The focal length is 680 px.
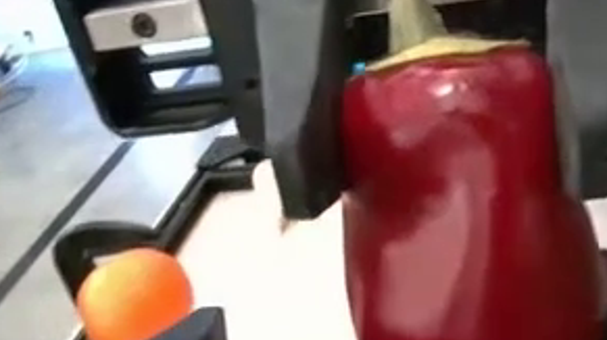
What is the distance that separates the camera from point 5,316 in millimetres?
2008

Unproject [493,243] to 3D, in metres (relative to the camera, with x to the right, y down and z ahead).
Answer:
(0.025, 0.010, 0.088)

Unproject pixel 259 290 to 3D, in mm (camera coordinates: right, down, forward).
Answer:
(-32, 92, 507)

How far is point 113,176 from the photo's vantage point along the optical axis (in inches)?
104.10

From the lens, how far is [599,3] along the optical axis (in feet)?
0.322

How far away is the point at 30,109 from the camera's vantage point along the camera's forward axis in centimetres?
348.2

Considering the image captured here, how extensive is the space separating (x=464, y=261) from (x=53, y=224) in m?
2.506

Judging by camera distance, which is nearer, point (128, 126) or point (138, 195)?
point (128, 126)

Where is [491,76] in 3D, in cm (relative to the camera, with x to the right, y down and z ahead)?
(2.6, -1.3, 9.2)

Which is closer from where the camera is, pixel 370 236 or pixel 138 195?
pixel 370 236

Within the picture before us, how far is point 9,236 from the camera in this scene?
241.9 cm

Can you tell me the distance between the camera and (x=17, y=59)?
402.4cm

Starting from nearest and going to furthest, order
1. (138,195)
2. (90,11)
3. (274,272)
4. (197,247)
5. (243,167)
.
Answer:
1. (90,11)
2. (274,272)
3. (197,247)
4. (243,167)
5. (138,195)

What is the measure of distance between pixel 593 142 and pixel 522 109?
10mm

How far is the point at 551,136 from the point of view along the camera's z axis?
0.092 meters

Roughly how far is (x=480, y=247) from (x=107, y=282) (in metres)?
0.397

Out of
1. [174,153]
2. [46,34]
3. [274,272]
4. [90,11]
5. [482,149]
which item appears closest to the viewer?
[482,149]

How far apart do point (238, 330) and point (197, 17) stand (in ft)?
1.132

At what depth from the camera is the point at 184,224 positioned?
604 millimetres

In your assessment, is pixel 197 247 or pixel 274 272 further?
pixel 197 247

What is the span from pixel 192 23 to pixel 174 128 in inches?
1.03

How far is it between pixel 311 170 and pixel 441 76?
0.024 metres

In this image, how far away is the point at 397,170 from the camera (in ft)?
0.312
